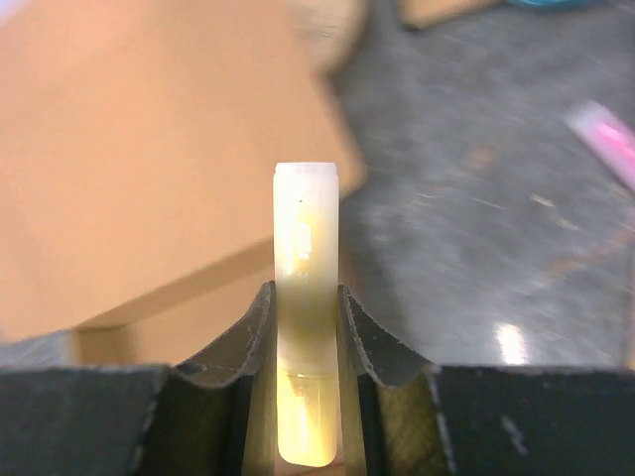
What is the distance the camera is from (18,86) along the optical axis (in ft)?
0.989

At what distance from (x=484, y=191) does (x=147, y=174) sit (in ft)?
0.837

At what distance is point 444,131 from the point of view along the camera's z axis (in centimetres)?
31.1

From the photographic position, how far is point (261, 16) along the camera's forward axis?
0.244m

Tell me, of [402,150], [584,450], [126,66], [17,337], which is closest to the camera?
[584,450]

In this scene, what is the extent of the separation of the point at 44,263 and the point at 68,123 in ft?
0.397

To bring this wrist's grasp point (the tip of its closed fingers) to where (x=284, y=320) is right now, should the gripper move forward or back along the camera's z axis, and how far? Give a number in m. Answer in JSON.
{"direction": "back", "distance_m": 0.041}

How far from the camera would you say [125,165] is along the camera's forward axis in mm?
292

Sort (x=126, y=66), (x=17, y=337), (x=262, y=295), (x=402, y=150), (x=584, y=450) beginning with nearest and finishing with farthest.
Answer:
(x=584, y=450)
(x=262, y=295)
(x=126, y=66)
(x=402, y=150)
(x=17, y=337)

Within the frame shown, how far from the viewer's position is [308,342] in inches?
5.16

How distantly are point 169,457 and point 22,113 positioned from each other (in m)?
0.369

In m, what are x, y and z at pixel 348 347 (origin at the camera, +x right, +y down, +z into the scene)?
(0.008, 0.025, 0.088)

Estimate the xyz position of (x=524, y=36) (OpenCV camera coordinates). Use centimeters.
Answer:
(16.2, -15.8, 29.9)

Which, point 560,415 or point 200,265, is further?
point 200,265

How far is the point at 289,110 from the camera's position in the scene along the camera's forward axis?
0.252 metres

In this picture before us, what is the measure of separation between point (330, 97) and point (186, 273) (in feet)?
0.647

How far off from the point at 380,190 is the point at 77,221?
24.8 cm

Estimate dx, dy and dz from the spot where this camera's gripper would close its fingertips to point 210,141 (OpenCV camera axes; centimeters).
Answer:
(-7.1, -8.9, 12.1)

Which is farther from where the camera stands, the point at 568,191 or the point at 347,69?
the point at 347,69

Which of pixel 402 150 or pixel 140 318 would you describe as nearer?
pixel 402 150

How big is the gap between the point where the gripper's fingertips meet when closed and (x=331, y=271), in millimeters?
21

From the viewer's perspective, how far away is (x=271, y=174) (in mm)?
263

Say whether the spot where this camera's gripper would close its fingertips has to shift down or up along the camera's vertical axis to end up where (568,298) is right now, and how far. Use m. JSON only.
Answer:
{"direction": "down", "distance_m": 0.021}

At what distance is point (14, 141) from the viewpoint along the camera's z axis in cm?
31.2

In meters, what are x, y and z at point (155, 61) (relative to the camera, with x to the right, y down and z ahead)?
(-0.112, -0.124, 0.269)

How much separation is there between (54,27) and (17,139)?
0.307ft

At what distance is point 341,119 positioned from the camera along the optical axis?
1.124ft
